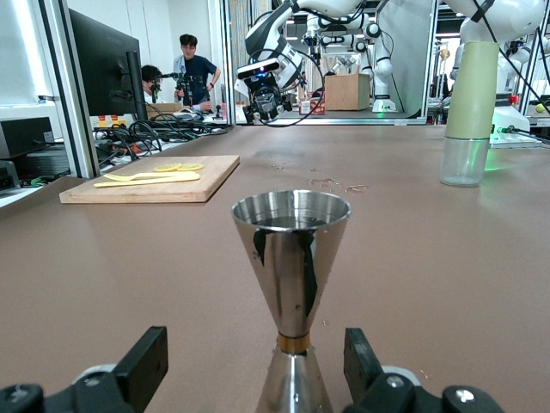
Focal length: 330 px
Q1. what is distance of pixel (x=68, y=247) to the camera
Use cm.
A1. approximately 37.6 cm

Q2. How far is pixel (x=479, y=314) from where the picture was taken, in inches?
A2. approximately 9.8 in

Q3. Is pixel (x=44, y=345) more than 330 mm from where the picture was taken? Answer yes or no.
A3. no

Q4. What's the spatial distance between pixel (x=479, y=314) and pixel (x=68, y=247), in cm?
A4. approximately 41.2 cm

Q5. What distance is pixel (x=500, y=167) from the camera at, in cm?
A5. approximately 73.2 cm

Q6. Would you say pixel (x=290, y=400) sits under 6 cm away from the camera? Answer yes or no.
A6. no

